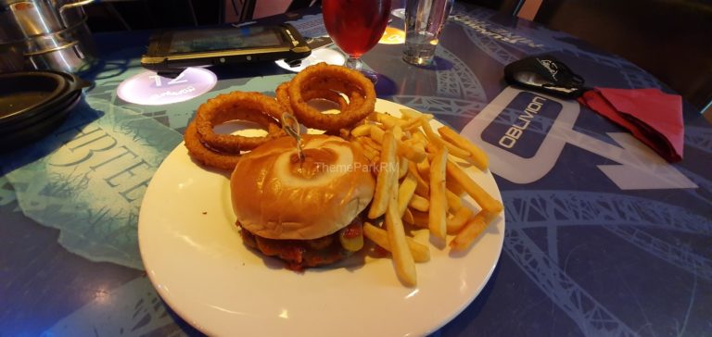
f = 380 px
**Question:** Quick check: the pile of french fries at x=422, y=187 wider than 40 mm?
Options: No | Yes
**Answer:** Yes

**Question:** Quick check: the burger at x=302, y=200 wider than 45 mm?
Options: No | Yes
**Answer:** Yes

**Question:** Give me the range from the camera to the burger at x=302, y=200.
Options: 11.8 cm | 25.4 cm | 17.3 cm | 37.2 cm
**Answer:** 25.4 cm

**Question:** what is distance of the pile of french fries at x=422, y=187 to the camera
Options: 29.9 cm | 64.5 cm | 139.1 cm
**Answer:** 29.9 cm

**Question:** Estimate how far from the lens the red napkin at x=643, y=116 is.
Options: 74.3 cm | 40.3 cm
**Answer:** 40.3 cm

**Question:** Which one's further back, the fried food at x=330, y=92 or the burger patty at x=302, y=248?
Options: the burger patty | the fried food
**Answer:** the fried food

